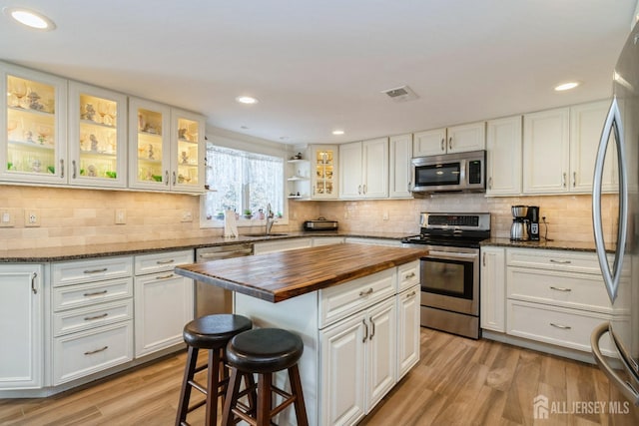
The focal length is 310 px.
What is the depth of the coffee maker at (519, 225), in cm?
321.3
